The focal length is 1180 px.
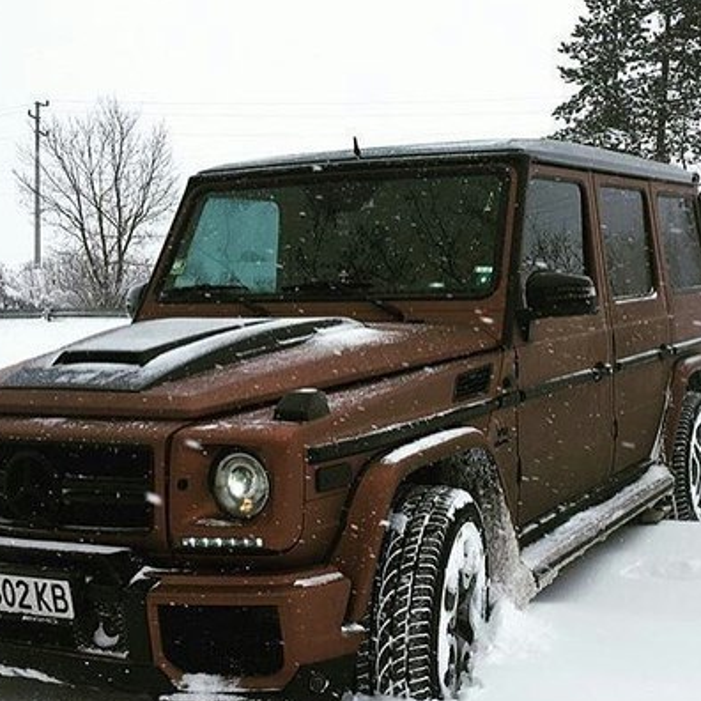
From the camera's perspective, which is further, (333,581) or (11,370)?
(11,370)

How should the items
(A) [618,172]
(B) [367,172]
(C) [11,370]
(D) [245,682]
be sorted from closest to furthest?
(D) [245,682] < (C) [11,370] < (B) [367,172] < (A) [618,172]

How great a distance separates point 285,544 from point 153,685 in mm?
492

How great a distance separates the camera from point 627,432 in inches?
215

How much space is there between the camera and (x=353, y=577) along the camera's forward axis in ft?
10.3

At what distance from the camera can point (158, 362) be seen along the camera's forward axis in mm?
3405

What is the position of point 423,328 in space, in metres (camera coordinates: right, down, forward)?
(0.25, -0.08, 4.03)

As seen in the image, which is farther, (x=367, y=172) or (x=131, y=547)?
(x=367, y=172)

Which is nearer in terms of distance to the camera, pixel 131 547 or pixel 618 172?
pixel 131 547

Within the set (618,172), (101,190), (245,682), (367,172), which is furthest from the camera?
(101,190)

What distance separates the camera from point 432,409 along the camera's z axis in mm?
3653

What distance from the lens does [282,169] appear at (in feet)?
15.6

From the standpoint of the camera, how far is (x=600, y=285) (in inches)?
200

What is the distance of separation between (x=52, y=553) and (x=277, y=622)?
2.06 feet

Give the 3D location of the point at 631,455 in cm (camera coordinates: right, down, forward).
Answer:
(131, 49, 556)

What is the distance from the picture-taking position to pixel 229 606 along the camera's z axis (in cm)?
293

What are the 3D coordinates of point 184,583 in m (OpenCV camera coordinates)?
(-0.41, 0.58, 2.95)

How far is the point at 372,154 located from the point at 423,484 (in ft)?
4.90

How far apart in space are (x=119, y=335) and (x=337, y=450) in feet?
3.58

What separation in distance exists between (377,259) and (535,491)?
3.41 ft

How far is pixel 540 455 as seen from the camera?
445 centimetres

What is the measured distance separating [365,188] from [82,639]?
2.16 m

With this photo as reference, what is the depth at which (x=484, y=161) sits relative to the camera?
4428 mm
